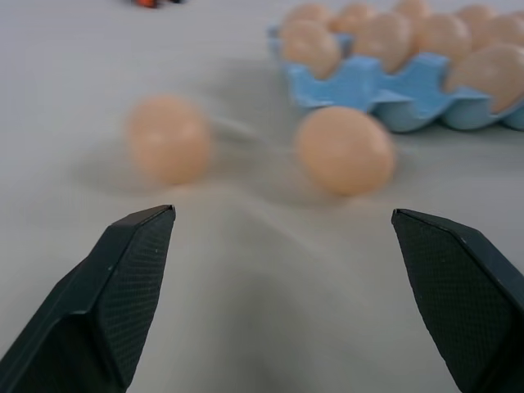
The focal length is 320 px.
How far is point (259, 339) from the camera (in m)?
0.098
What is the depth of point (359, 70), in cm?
19.6
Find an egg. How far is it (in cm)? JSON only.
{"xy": [346, 155], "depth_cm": 14.1}
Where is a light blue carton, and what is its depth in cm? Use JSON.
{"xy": [408, 100], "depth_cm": 17.5}
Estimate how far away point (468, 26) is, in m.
0.217
